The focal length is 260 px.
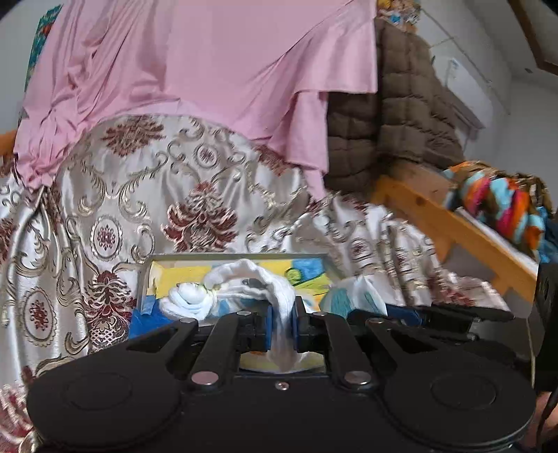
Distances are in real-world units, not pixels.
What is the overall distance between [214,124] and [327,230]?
424 mm

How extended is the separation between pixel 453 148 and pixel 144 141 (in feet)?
3.17

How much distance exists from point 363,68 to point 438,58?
42.59 inches

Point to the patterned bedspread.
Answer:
(115, 195)

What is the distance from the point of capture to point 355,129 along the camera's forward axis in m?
0.76

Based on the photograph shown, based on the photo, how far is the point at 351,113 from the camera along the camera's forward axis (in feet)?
2.41

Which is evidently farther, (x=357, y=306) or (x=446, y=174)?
(x=446, y=174)

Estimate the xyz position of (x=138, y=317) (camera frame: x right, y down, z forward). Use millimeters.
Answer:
(-189, 101, 295)

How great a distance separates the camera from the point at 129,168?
1.502 feet

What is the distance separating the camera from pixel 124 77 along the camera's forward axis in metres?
0.66

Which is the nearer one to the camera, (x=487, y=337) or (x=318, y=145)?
(x=487, y=337)

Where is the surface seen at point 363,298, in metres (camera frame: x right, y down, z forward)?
(0.072, 0.051, 0.219)

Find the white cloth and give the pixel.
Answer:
(244,282)

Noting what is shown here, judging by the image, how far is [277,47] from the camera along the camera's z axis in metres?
0.81

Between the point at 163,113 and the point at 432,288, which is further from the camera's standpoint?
the point at 163,113

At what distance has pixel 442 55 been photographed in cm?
109.7

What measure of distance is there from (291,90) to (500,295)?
84.2 cm

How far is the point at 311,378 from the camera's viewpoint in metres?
0.06

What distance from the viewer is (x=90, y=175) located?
413mm
